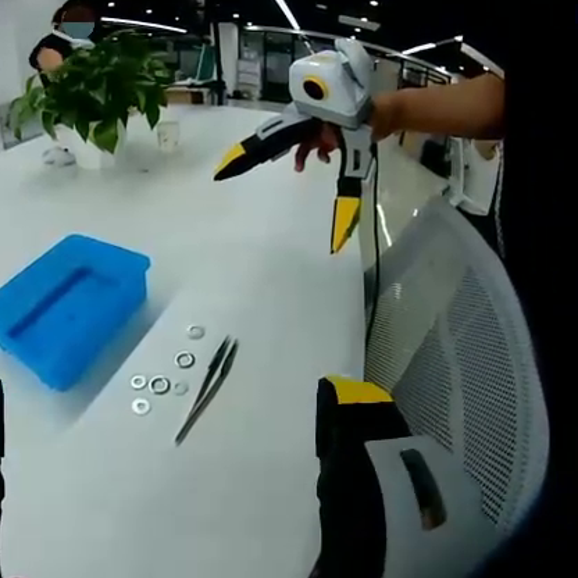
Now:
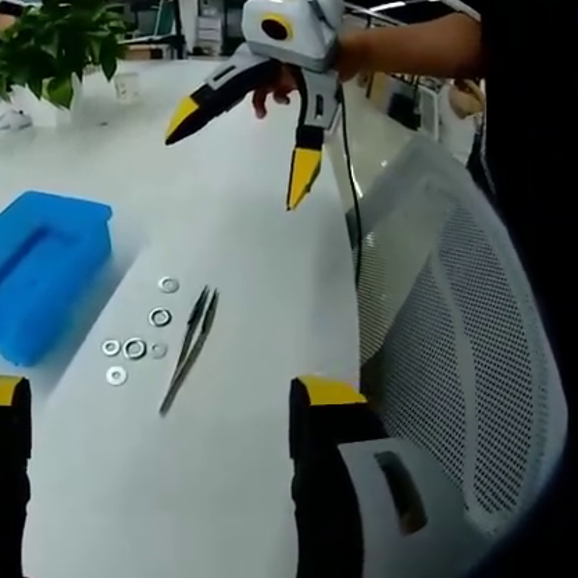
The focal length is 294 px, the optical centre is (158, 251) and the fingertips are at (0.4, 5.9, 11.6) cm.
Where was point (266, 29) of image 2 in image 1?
[306, 90]
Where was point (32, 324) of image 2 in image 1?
[69, 354]
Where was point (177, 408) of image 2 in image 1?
[192, 439]
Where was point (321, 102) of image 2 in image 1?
[358, 155]
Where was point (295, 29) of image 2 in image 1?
[330, 89]
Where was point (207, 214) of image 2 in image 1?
[238, 267]
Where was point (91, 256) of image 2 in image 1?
[127, 300]
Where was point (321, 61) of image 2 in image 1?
[354, 118]
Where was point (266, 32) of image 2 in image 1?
[306, 92]
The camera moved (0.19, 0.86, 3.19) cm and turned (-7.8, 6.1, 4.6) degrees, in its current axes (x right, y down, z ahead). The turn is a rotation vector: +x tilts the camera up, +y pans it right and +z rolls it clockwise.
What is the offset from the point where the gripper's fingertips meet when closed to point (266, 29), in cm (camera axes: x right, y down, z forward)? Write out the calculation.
In image 1: (306, 90)
Lens distortion: too large to triangulate
Estimated depth ≈ 17.1 cm
Right of the camera ≈ 8.4 cm
Down from the camera ≈ -17.4 cm
From the fingertips = (right, down, depth) − fingertips = (8.4, -17.4, 17.1) − (0.4, 5.9, 11.6) = (8.0, -23.3, 5.5) cm
Between the fingers? no
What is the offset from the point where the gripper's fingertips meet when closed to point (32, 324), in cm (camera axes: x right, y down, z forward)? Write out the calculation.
In image 1: (69, 354)
Lens distortion: too large to triangulate
Estimated depth ≈ 20.0 cm
Right of the camera ≈ -9.4 cm
Down from the camera ≈ 5.4 cm
From the fingertips = (right, down, depth) − fingertips = (-9.4, 5.4, 20.0) − (0.4, 5.9, 11.6) = (-9.8, -0.5, 8.4) cm
Between the fingers? no
